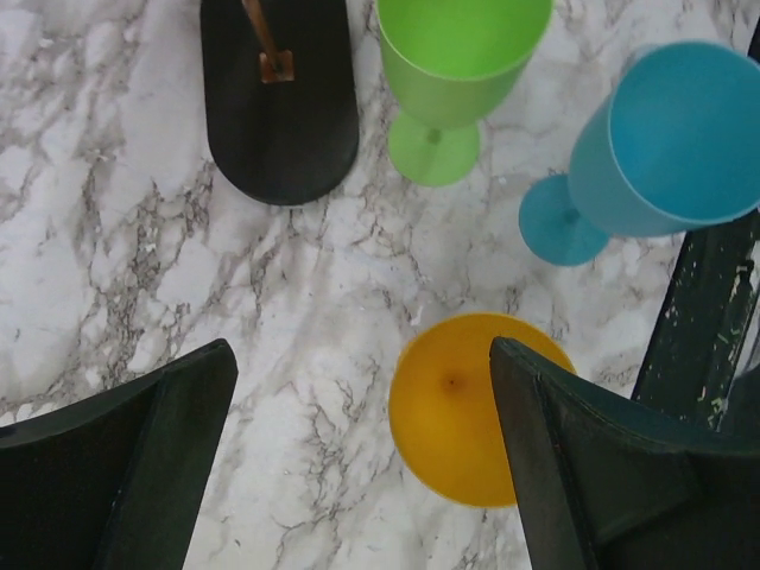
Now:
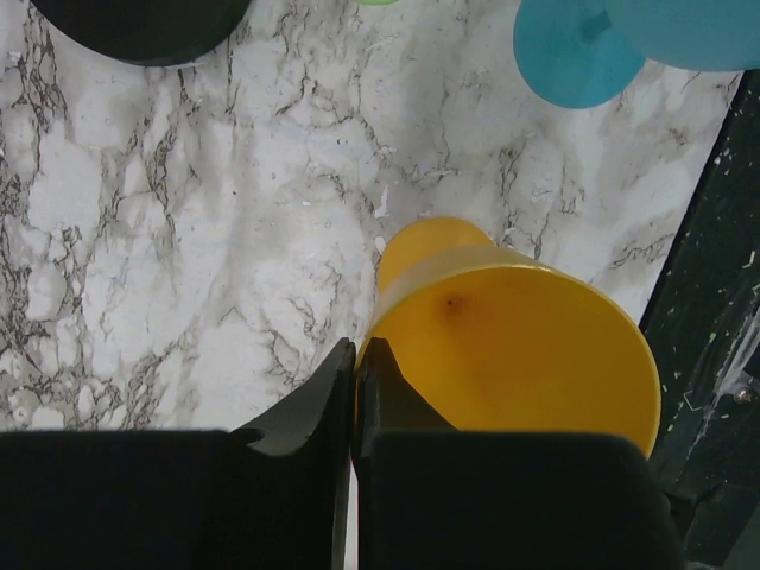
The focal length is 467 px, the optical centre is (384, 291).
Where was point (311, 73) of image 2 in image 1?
[380, 221]
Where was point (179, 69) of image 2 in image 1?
[291, 209]
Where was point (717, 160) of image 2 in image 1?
[667, 314]
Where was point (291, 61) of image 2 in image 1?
[367, 212]
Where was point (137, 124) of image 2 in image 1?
[253, 239]
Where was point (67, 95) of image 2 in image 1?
[211, 216]
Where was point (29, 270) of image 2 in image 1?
[142, 331]
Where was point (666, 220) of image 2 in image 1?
[632, 354]
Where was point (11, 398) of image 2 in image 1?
hidden
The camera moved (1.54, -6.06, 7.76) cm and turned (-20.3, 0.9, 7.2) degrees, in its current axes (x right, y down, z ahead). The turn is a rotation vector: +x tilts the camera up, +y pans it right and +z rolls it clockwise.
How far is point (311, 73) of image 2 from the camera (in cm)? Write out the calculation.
Match in image 1: (380, 221)
Lens distortion: small
Corrected for the turn = (380, 221) rotated by (20.3, -0.9, -7.2) degrees = (350, 36)
Shift in x = 350 − 311 = 39 px
Pixels from centre = 350 − 384 = -34 px
Depth = (focal length × move right − pixels from centre × move ahead) ÷ shift = (467 × 1.54 − (-34) × 7.76) ÷ 39 = (719.18 − (-263.84)) ÷ 39 = 983.02 ÷ 39 = 25.2 cm
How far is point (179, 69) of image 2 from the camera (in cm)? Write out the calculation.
Match in image 1: (291, 209)
Lens distortion: small
Corrected for the turn = (291, 209) rotated by (20.3, -0.9, -7.2) degrees = (248, 34)
Shift in x = 248 − 179 = 69 px
Pixels from centre = 248 − 384 = -136 px
Depth = (focal length × move right − pixels from centre × move ahead) ÷ shift = (467 × 1.54 − (-136) × 7.76) ÷ 69 = (719.18 − (-1055.36)) ÷ 69 = 1774.54 ÷ 69 = 25.7 cm
